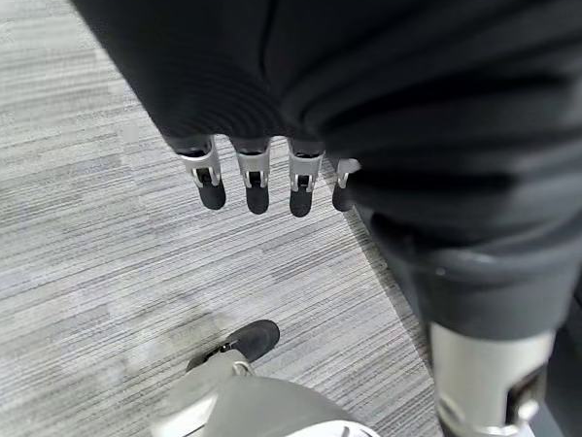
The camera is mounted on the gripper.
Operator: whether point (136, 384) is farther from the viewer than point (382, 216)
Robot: Yes.
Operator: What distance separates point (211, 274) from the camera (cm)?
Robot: 62.6 cm.
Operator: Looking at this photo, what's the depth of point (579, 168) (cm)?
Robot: 4.3 cm.
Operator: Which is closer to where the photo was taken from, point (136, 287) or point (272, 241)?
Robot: Point (136, 287).
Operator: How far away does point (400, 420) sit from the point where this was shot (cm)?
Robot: 61.5 cm.
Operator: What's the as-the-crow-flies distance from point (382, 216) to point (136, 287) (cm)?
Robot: 62.4 cm.
